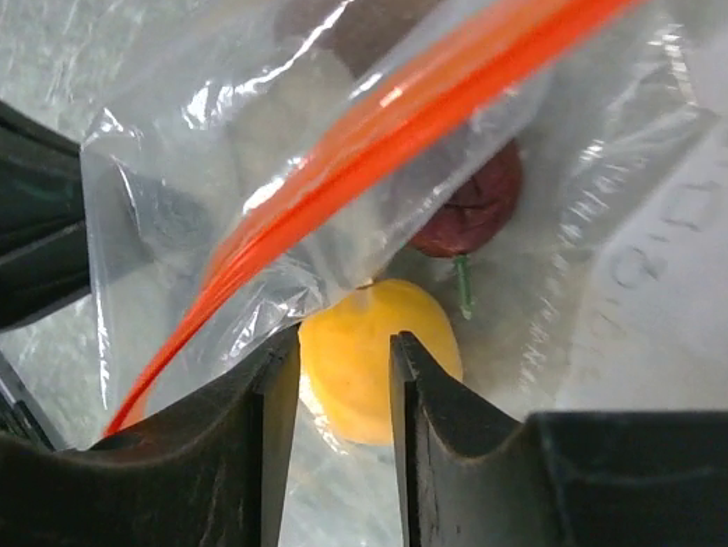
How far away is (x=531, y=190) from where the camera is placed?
20.2cm

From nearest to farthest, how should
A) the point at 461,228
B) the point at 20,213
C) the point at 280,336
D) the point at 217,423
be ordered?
the point at 217,423, the point at 280,336, the point at 20,213, the point at 461,228

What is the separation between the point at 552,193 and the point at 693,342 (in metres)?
0.067

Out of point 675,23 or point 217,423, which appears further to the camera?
point 675,23

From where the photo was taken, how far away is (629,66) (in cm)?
17.8

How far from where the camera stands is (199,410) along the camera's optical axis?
0.290ft

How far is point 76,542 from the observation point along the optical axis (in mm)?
41

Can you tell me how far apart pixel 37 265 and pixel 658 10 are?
21.5cm

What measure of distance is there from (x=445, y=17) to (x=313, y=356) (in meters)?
0.136

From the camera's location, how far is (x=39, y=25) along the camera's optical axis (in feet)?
1.337

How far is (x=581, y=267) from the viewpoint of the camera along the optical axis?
0.637 feet

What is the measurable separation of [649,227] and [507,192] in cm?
4.8

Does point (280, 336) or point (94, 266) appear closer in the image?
point (280, 336)

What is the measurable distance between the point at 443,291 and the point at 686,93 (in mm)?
110

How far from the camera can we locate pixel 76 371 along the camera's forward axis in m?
0.429

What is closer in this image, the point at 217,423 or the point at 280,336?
the point at 217,423

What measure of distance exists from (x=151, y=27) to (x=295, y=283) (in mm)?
235

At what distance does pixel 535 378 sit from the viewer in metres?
0.208

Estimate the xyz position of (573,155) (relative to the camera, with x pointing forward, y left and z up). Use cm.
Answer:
(19.2, -7.4, 4.1)

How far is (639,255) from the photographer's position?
0.183 metres

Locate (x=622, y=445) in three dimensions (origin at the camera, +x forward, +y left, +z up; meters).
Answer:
(0.033, -0.016, -0.010)

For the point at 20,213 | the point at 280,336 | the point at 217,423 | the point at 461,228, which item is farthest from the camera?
the point at 461,228

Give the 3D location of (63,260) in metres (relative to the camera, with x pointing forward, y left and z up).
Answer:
(0.182, 0.100, 0.004)
